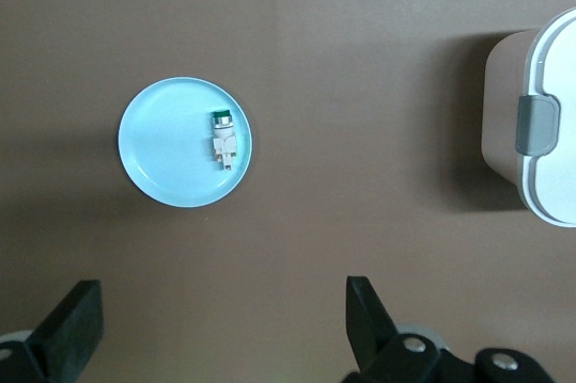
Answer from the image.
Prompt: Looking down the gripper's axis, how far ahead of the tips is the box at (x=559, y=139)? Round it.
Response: About 27 centimetres, forward only.

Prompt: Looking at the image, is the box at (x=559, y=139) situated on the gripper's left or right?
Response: Right.

